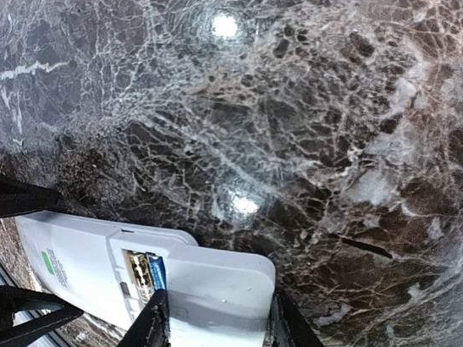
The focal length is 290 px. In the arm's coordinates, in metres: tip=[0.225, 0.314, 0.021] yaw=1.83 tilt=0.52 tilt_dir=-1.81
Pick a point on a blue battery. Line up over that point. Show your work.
Blue battery: at (155, 260)
Spot straight below the gripper: (219, 301)
Error right in the picture ≈ -0.024 m
Error up in the picture ≈ 0.012 m
Picture right, in the arm's axes = (cos(yaw), sin(yaw)) = (cos(1.83), sin(1.83)) = (-0.256, 0.967)
Picture up, in the arm's axes = (-sin(yaw), cos(yaw)) = (-0.967, -0.256)
Move = error right * picture right + error up * picture up = -0.024 * (-0.256, 0.967) + 0.012 * (-0.967, -0.256) = (-0.005, -0.026) m
Target = tip + move = (0.225, 0.314) + (-0.005, -0.026) = (0.220, 0.288) m
Distance to move = sqrt((-0.005)^2 + (-0.026)^2) = 0.026 m
Lined up before the move (within 0.02 m)? 0.026 >= 0.02, so no
